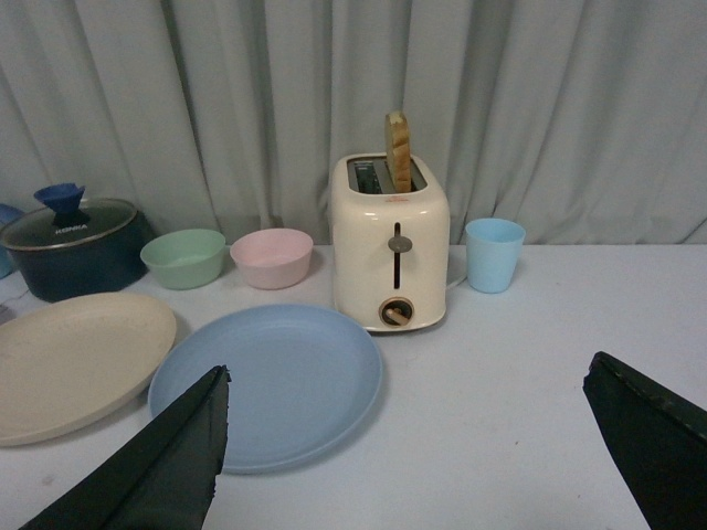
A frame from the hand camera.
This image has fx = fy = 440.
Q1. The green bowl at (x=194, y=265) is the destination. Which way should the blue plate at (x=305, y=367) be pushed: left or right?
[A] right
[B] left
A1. B

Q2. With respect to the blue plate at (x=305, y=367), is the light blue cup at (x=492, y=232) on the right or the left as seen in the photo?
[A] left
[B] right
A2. B

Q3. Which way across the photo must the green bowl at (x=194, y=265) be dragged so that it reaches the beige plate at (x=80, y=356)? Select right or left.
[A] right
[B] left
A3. B

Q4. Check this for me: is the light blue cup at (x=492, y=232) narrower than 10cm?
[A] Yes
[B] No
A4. A

